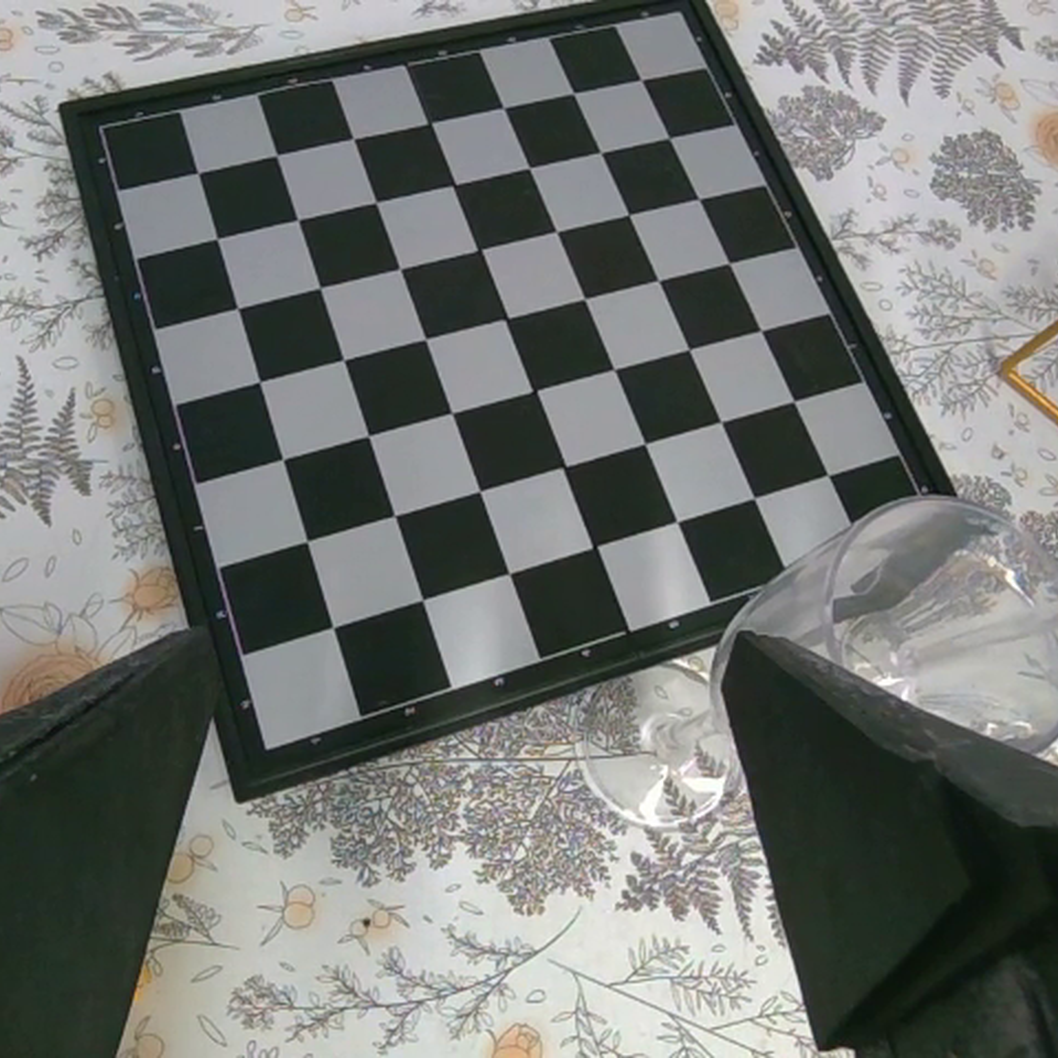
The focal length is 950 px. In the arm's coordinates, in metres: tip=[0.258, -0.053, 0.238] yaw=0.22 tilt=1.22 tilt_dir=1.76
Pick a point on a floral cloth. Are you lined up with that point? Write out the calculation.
Floral cloth: at (417, 909)
Spot straight below the gripper: (411, 788)
Error right in the picture ≈ 0.004 m
Error up in the picture ≈ -0.044 m
Picture right, in the arm's axes = (cos(yaw), sin(yaw)) = (cos(0.22), sin(0.22)) = (0.976, 0.218)
Picture up, in the arm's axes = (-sin(yaw), cos(yaw)) = (-0.218, 0.976)
Move = error right × picture right + error up × picture up = 0.004 × (0.976, 0.218) + (-0.044) × (-0.218, 0.976) = (0.013, -0.042) m
New position = tip + move = (0.258, -0.053) + (0.013, -0.042) = (0.271, -0.095) m
Distance to move = √(0.013² + (-0.042)²) = 0.044 m
Lined up (within 0.02 m)? 0.044 ≥ 0.02, so no
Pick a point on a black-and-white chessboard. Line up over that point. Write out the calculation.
Black-and-white chessboard: at (523, 406)
Spot straight below the gripper: (411, 788)
Error right in the picture ≈ 0.041 m
Error up in the picture ≈ 0.153 m
Picture right, in the arm's axes = (cos(yaw), sin(yaw)) = (cos(0.22), sin(0.22)) = (0.976, 0.218)
Picture up, in the arm's axes = (-sin(yaw), cos(yaw)) = (-0.218, 0.976)
Move = error right × picture right + error up × picture up = 0.041 × (0.976, 0.218) + 0.153 × (-0.218, 0.976) = (0.007, 0.158) m
New position = tip + move = (0.258, -0.053) + (0.007, 0.158) = (0.265, 0.105) m
Distance to move = √(0.007² + 0.158²) = 0.158 m
Lined up before moving (within 0.02 m)? 0.158 ≥ 0.02, so no
